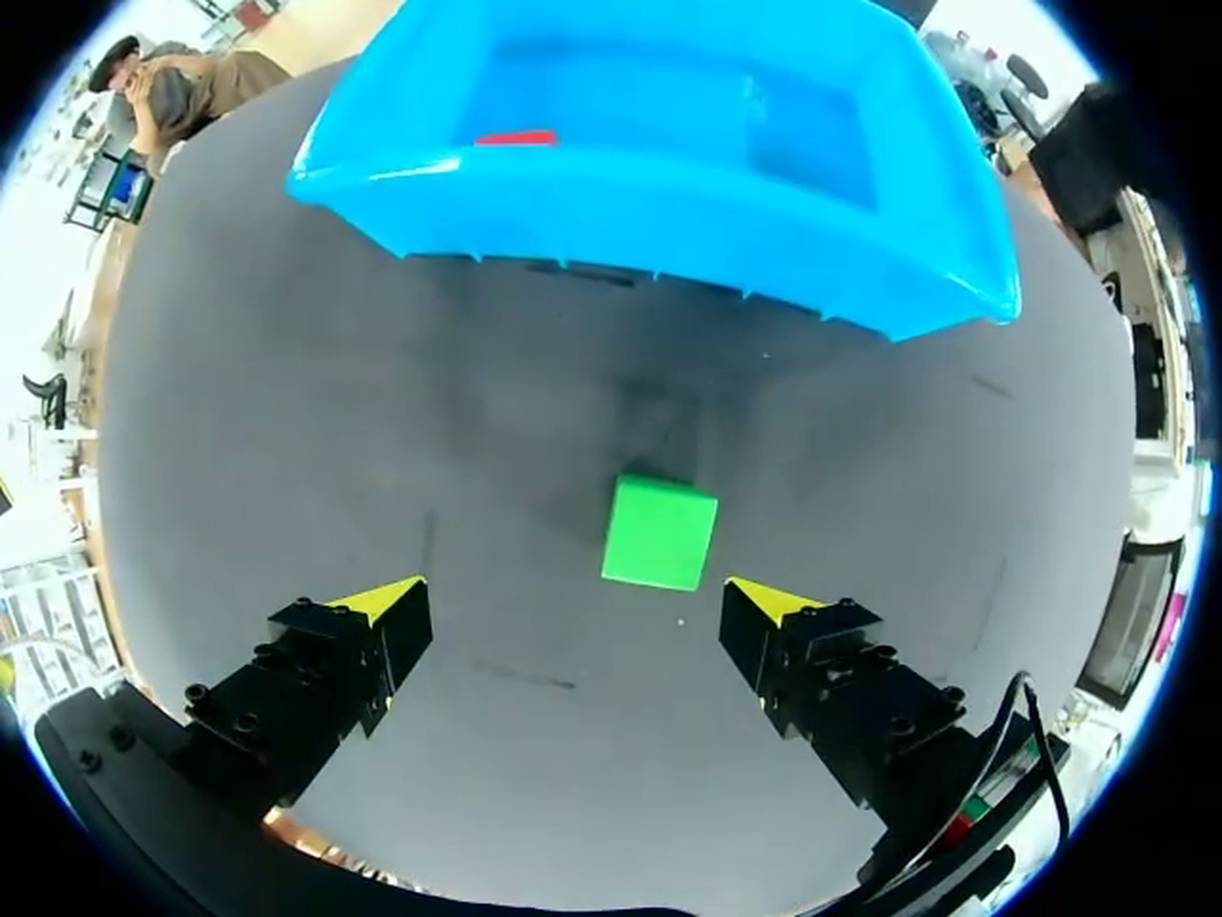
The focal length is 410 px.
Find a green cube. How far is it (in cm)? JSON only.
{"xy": [659, 533], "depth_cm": 11.3}
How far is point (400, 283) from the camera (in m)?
0.148
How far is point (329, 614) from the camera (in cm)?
6.7
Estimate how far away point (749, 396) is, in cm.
13.8
